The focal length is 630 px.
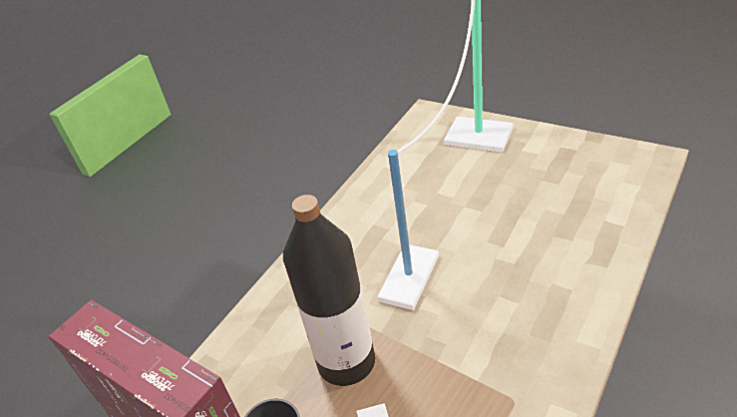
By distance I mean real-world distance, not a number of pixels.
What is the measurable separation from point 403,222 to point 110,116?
1.912m

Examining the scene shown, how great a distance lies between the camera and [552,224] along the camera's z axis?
1.088 meters

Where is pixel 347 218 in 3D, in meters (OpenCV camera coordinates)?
(-0.039, 0.019, 1.170)

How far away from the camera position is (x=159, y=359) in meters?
0.608

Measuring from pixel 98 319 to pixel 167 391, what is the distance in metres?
0.137

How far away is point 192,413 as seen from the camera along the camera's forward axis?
22.29 inches

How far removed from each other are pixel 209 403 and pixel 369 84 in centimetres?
225.8

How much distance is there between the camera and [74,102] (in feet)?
7.670

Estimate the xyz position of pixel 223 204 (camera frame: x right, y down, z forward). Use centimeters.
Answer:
(-51.6, -1.6, 223.0)

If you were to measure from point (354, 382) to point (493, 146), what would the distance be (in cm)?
58.1

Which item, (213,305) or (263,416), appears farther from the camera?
(213,305)

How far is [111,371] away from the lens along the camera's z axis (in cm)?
60.5

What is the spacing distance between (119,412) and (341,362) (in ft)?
0.969

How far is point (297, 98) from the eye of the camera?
2.712 metres

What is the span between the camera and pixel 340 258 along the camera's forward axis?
0.755m

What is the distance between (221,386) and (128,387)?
0.290ft

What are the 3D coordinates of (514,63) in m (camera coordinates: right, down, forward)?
(0.618, -0.617, 2.686)

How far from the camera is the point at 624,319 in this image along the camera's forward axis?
36.39 inches

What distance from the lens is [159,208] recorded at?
2262 millimetres
